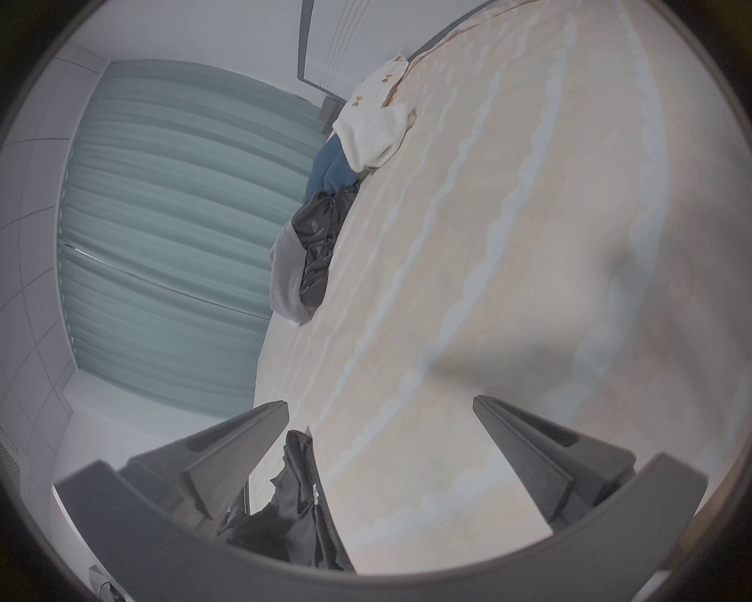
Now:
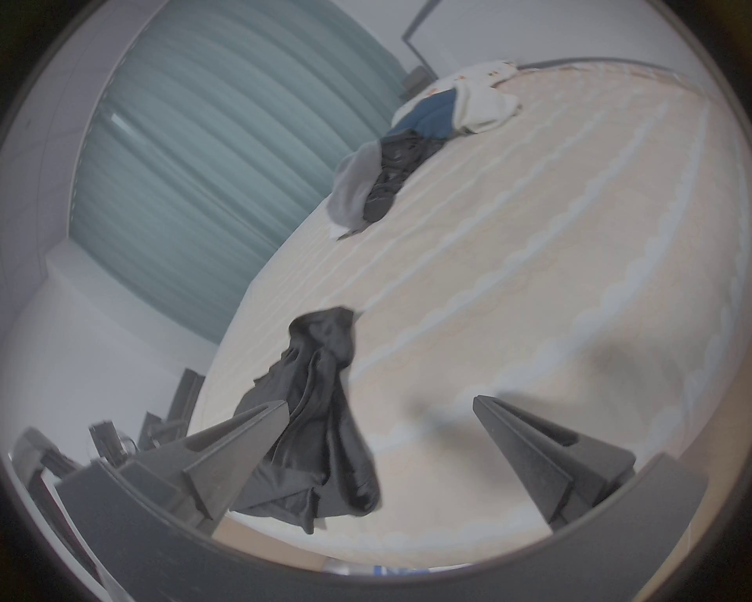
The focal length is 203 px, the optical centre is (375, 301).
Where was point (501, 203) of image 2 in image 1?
[399, 289]
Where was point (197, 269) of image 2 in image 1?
[206, 362]
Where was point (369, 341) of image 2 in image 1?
[328, 457]
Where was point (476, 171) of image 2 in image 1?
[379, 231]
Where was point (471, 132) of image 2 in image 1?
[375, 167]
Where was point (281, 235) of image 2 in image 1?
[269, 305]
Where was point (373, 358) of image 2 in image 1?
[332, 474]
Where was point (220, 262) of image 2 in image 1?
[225, 349]
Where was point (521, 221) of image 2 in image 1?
[417, 320]
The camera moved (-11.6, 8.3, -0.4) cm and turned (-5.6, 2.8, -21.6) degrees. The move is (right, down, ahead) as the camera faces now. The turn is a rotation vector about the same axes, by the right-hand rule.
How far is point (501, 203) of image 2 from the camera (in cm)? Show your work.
Same point in image 1: (399, 289)
Lens distortion: too large to triangulate
Depth ≈ 18.3 cm
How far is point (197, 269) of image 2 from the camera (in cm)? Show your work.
Same point in image 1: (206, 362)
Lens distortion: too large to triangulate
Depth ≈ 151.1 cm
